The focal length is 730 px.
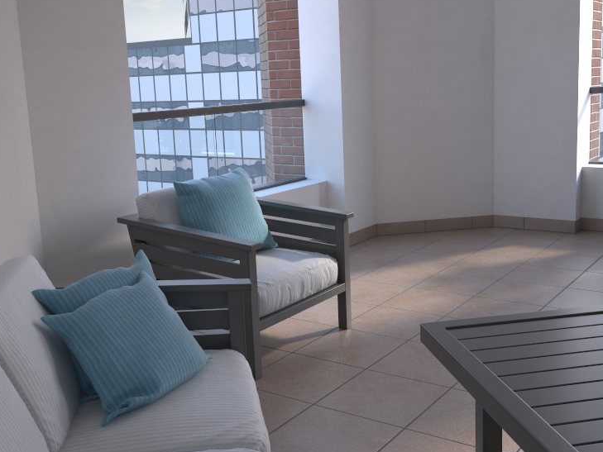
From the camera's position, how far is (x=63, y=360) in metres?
1.98

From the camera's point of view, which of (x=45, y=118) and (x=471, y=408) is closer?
(x=471, y=408)

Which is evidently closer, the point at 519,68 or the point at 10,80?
the point at 10,80

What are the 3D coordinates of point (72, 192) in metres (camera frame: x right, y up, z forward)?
(-1.07, 0.15, 3.44)

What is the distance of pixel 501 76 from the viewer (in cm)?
569

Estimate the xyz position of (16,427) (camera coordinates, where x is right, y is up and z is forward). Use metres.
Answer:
(-0.58, -0.41, 1.52)

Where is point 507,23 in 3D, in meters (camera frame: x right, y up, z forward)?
(1.59, 1.56, 5.58)

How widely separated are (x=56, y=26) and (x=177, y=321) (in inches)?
70.6

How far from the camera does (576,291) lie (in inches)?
164

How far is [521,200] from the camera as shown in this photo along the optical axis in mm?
5785

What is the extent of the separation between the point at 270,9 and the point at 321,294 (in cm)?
278

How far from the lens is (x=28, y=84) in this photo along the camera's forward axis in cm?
321

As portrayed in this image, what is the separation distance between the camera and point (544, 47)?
5.45 metres

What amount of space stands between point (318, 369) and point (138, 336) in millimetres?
1341

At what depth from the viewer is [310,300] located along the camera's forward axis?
3.42 meters

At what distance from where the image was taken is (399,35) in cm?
554

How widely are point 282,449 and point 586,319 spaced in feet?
3.62

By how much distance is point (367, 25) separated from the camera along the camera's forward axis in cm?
545

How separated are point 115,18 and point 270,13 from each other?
6.91ft

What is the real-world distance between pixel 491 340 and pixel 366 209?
3.52 metres

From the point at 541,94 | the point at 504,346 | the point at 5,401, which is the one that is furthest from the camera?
the point at 541,94

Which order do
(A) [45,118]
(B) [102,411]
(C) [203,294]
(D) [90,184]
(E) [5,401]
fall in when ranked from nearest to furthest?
(E) [5,401]
(B) [102,411]
(C) [203,294]
(A) [45,118]
(D) [90,184]

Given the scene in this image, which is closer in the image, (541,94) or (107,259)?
(107,259)
